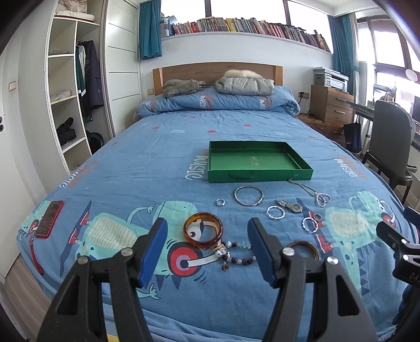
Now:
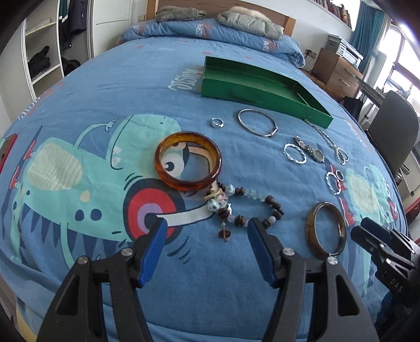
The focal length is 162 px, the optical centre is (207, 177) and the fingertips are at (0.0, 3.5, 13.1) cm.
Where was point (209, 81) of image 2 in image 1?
[213, 172]
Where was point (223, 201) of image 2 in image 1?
[223, 250]
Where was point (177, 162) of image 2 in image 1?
[196, 231]
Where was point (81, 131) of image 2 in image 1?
[130, 212]
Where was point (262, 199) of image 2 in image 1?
[249, 247]
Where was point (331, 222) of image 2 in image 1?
[306, 253]
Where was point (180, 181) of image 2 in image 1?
[199, 242]
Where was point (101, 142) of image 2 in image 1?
[147, 221]
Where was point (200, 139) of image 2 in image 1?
[210, 216]
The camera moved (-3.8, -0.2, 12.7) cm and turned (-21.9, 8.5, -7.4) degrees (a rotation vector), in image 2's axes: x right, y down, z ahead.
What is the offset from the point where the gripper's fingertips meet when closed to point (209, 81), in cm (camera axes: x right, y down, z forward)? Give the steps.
Match in image 1: (213, 172)
Lens distortion: too large to triangulate
Depth by eye ≈ 23.5 cm
Right of the camera ≈ 0.2 cm
Down from the camera ≈ -15.9 cm
Offset = (right, down, depth) − fingertips = (0.2, -15.9, 23.5) − (0.0, 3.5, 13.1) = (0.2, -19.4, 10.4) cm
Between the fingers? no
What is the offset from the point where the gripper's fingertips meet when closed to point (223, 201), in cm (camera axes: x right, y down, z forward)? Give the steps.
Match in image 1: (223, 250)
Lens distortion: small
Corrected for the turn = (223, 250) rotated by (21.9, -8.5, 7.4) degrees = (193, 184)
Disparity in x = 193 − 223 = -30 px
Pixels from centre = 193 − 207 = -14 px
Depth = (focal length × move right − pixels from centre × move ahead) / disparity = (162 × (-3.8) − (-14) × 12.7) / (-30) = (-615.6 − (-177.8)) / (-30) = -437.8 / (-30) = 14.6 cm
Right of the camera = (x − centre x) × depth / focal length = (223 − 207) × 14.6 / 162 = 1.4 cm
Down from the camera = (y − centre y) × depth / focal length = (201 − 177) × 14.6 / 162 = 2.2 cm
Offset = (right, down, depth) − fingertips = (1.4, 2.2, 14.6) − (0.0, 3.5, 13.1) = (1.4, -1.3, 1.5) cm
Between the fingers? no
